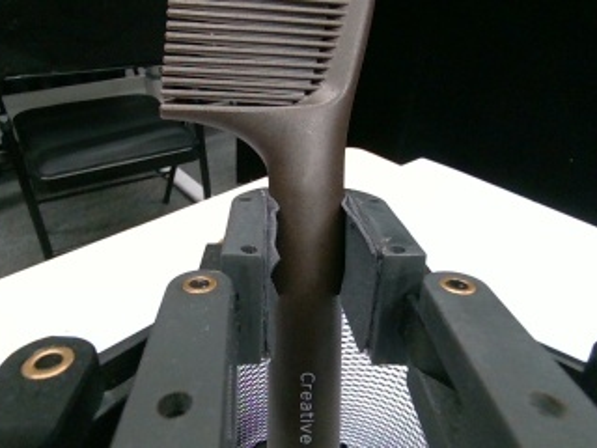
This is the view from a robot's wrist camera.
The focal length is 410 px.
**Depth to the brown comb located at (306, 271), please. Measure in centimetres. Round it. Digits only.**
10

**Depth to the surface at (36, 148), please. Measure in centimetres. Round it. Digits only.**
87

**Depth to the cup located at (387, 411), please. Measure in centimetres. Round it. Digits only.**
19

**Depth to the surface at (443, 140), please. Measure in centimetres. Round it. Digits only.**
113

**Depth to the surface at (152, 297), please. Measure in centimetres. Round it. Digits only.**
27

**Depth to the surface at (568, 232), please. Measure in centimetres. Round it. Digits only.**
37

